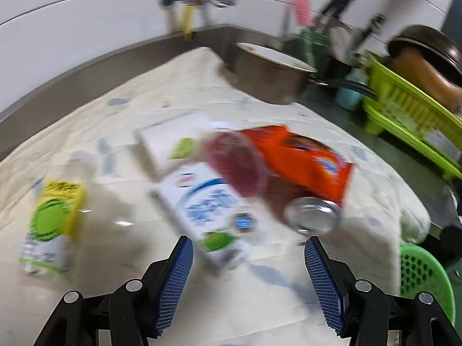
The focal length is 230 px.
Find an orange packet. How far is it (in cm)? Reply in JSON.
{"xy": [302, 165], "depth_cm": 21.3}
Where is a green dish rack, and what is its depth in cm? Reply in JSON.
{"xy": [421, 117], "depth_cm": 42.8}
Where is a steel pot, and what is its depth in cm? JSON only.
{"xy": [269, 76], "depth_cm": 42.5}
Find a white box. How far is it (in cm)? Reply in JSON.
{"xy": [169, 145], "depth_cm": 23.4}
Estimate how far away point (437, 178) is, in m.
0.488
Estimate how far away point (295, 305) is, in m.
0.204
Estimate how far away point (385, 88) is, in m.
0.435
